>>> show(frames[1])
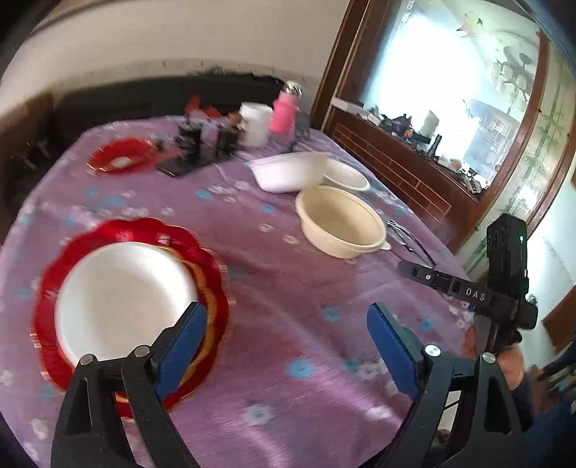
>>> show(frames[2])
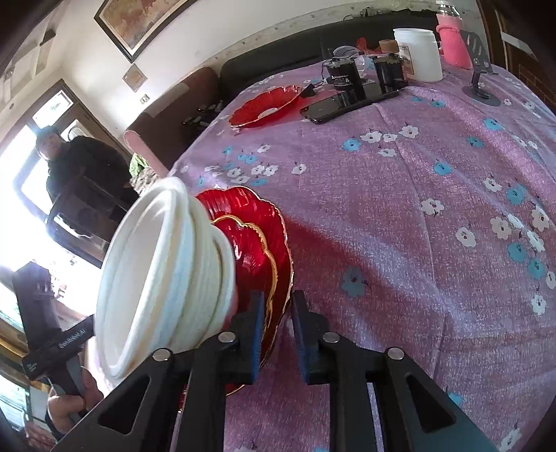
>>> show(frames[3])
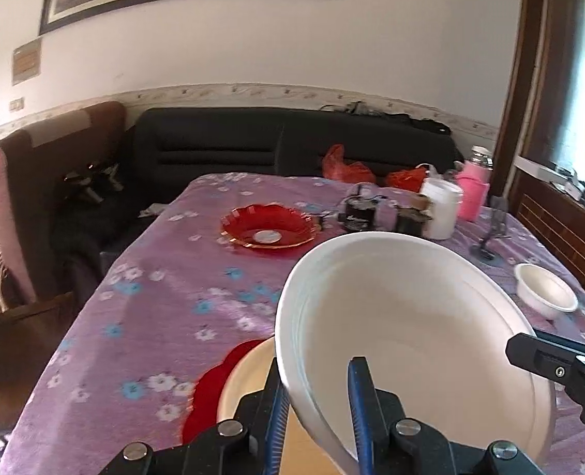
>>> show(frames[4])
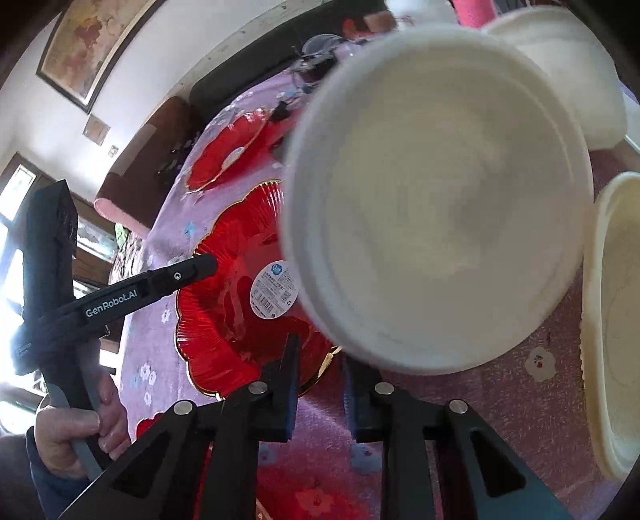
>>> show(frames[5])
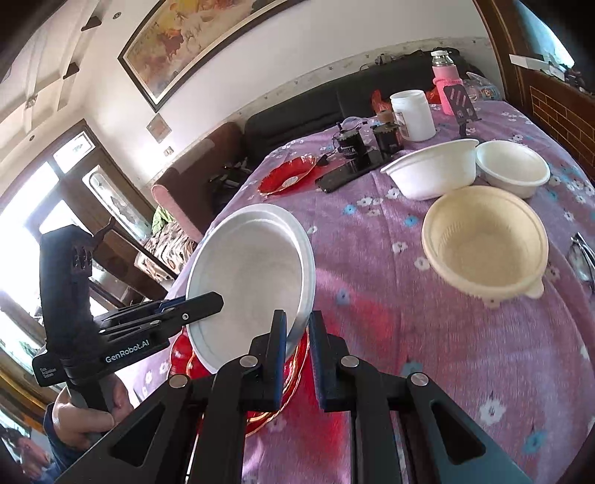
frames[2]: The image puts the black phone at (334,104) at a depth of 10.8 inches.
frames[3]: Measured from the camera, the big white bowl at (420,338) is 6.2 inches away.
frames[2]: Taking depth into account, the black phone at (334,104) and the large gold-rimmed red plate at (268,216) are 9.8 inches apart.
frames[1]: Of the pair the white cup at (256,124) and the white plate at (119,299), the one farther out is the white cup.
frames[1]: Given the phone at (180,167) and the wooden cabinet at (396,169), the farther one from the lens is the wooden cabinet.
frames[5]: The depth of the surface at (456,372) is 5.6 inches.
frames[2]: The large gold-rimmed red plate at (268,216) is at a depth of 5.8 inches.
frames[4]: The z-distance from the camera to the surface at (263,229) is 7.7 inches.
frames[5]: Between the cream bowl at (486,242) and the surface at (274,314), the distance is 9.9 inches.
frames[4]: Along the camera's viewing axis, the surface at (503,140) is 2.4 inches out.
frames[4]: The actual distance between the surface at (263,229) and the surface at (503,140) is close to 6.9 inches.
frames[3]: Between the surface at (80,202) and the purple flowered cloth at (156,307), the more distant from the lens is the surface at (80,202).
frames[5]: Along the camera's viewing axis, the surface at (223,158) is 62.6 inches out.
